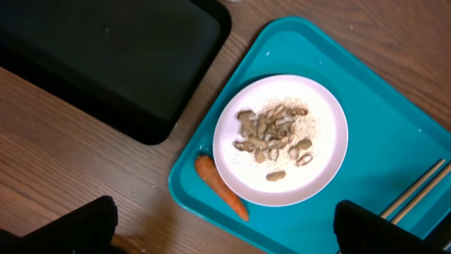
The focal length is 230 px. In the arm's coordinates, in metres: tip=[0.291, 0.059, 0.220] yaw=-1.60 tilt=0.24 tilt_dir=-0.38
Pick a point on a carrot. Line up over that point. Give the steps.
Carrot: at (204, 164)
Spot straight below the gripper: (212, 116)
Error right in the image ≈ -0.011 m
Error up in the image ≈ -0.062 m
Image right, in the arm's axes = (cos(yaw), sin(yaw)) = (cos(-1.60), sin(-1.60)) = (-0.029, -1.000)
Image up, in the arm's axes = (-sin(yaw), cos(yaw)) = (1.000, -0.029)
Move = error right × image right + error up × image up = -0.011 × (-0.029, -1.000) + (-0.062) × (1.000, -0.029) = (-0.062, 0.013) m
Target = tip + move = (0.291, 0.059) + (-0.062, 0.013) = (0.229, 0.072) m
Length of the move = √((-0.062)² + 0.013²) = 0.063 m
Lined up before moving (within 0.02 m)? 0.063 ≥ 0.02, so no
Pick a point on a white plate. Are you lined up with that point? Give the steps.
White plate: at (290, 191)
Spot straight below the gripper: (212, 116)
Error right in the image ≈ 0.116 m
Error up in the image ≈ -0.116 m
Image right, in the arm's axes = (cos(yaw), sin(yaw)) = (cos(-1.60), sin(-1.60)) = (-0.029, -1.000)
Image up, in the arm's axes = (-sin(yaw), cos(yaw)) = (1.000, -0.029)
Move = error right × image right + error up × image up = 0.116 × (-0.029, -1.000) + (-0.116) × (1.000, -0.029) = (-0.119, -0.113) m
Target = tip + move = (0.291, 0.059) + (-0.119, -0.113) = (0.172, -0.054) m
Length of the move = √((-0.119)² + (-0.113)²) = 0.164 m
Lined up (within 0.02 m)? 0.164 ≥ 0.02, so no
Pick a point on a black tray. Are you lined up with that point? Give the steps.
Black tray: at (118, 53)
Spot straight below the gripper: (212, 116)
Error right in the image ≈ -0.118 m
Error up in the image ≈ 0.079 m
Image right, in the arm's axes = (cos(yaw), sin(yaw)) = (cos(-1.60), sin(-1.60)) = (-0.029, -1.000)
Image up, in the arm's axes = (-sin(yaw), cos(yaw)) = (1.000, -0.029)
Move = error right × image right + error up × image up = -0.118 × (-0.029, -1.000) + 0.079 × (1.000, -0.029) = (0.082, 0.116) m
Target = tip + move = (0.291, 0.059) + (0.082, 0.116) = (0.373, 0.175) m
Length of the move = √(0.082² + 0.116²) = 0.142 m
Lined up (within 0.02 m)? 0.142 ≥ 0.02, so no
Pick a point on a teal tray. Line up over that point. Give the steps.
Teal tray: at (399, 142)
Spot straight below the gripper: (212, 116)
Error right in the image ≈ 0.283 m
Error up in the image ≈ -0.044 m
Image right, in the arm's axes = (cos(yaw), sin(yaw)) = (cos(-1.60), sin(-1.60)) = (-0.029, -1.000)
Image up, in the arm's axes = (-sin(yaw), cos(yaw)) = (1.000, -0.029)
Move = error right × image right + error up × image up = 0.283 × (-0.029, -1.000) + (-0.044) × (1.000, -0.029) = (-0.052, -0.282) m
Target = tip + move = (0.291, 0.059) + (-0.052, -0.282) = (0.239, -0.223) m
Length of the move = √((-0.052)² + (-0.282)²) = 0.287 m
Lined up before moving (within 0.02 m)? 0.287 ≥ 0.02, so no
